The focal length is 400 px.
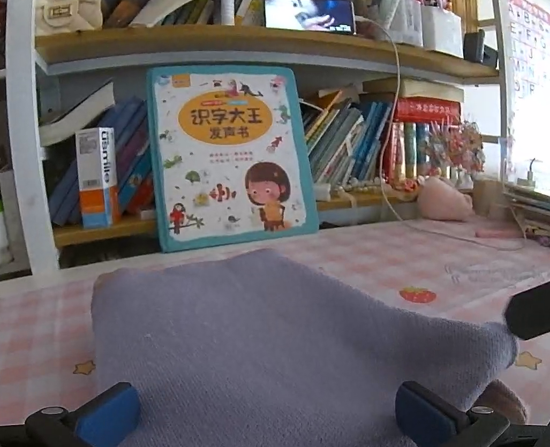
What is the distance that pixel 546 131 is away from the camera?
1.34 meters

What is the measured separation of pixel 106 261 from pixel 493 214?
71.3 cm

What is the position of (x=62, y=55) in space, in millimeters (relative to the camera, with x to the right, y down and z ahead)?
(-326, -277, 527)

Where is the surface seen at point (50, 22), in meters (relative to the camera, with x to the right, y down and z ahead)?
(-0.307, -0.298, 0.450)

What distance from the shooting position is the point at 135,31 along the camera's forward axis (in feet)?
1.65

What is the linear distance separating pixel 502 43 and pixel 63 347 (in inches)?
39.04

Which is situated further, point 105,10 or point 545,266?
point 105,10

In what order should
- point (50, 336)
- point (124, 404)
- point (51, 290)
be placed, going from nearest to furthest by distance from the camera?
point (124, 404), point (50, 336), point (51, 290)

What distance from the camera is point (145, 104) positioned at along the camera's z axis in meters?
0.60

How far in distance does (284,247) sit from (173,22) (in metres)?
0.41

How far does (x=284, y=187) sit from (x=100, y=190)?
274 millimetres

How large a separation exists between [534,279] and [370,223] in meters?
0.34

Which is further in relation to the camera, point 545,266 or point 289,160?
point 289,160

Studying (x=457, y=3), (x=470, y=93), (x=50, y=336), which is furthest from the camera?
(x=470, y=93)

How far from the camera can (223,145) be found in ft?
1.94

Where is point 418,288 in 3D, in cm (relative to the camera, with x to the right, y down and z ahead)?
(14.8, 6.3, 39.1)

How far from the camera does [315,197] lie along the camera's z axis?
666 mm

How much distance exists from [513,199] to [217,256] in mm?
542

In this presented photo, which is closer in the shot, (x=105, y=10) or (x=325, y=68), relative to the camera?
(x=105, y=10)

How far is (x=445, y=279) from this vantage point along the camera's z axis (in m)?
0.41

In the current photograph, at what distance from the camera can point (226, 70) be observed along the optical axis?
61.0 cm

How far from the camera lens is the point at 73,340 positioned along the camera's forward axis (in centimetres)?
29.8

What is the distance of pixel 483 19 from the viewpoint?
79.5 centimetres
